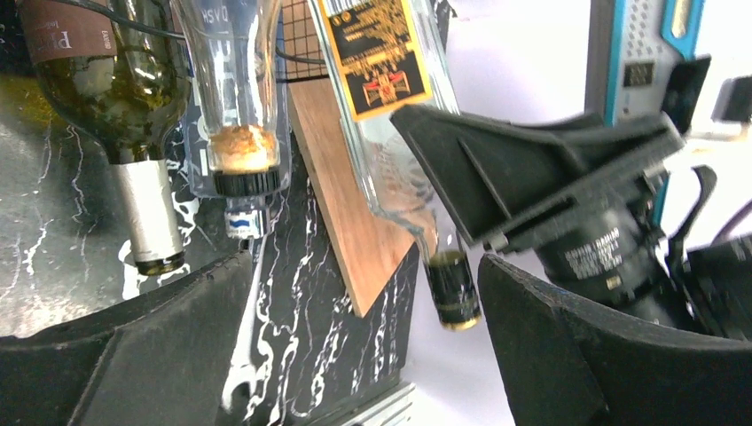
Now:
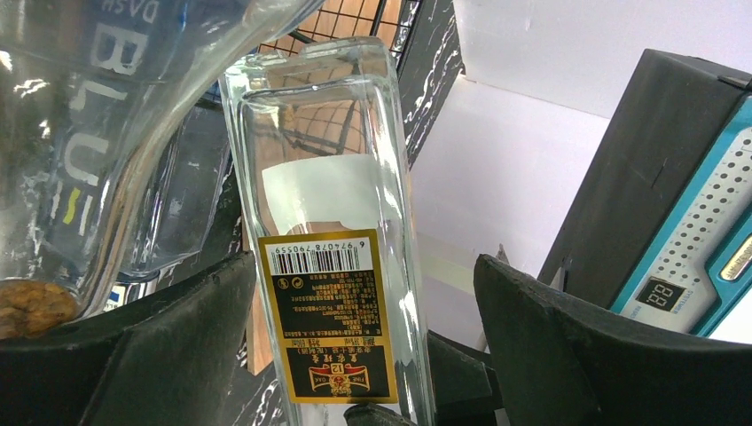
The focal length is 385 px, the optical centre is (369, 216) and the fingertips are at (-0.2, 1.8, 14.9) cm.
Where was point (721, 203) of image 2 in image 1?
out of view
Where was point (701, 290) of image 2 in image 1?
[666, 54]
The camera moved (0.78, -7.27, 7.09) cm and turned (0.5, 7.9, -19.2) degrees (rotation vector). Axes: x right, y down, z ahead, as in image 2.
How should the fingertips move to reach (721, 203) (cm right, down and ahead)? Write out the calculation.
In image 1: out of view, so can't triangulate
Depth by eye: about 16.8 cm
Right of the camera: about 15.6 cm
Down from the camera: about -0.6 cm
From the fingertips = (right, down, depth) - fingertips = (15.6, -0.6, 16.8) - (-0.2, 1.8, 14.9) = (15.8, -2.4, 1.9) cm
Between the fingers? no
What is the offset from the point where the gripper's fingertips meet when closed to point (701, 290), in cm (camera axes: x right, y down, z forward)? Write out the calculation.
In image 1: (666, 54)
Lens distortion: small
Without the rotation = (666, 54) rotated by (-0.5, -7.9, 19.2) degrees = (620, 161)
Disparity in y = 161 - 290 = -129 px
Pixels from centre = 161 - 216 = -55 px
Depth = (focal length * move down - pixels from centre * move ahead) / disparity = (385 * (-7.27) - (-55) * 7.09) / (-129) = (-2798.95 - (-389.95)) / (-129) = -2409 / (-129) = 18.7 cm
Right of the camera: about 16.5 cm
Down from the camera: about 3.7 cm
From the fingertips = (right, down, depth) - fingertips = (16.5, 3.7, 18.7) - (-0.2, 1.8, 14.9) = (16.7, 1.9, 3.8) cm
Between the fingers? no
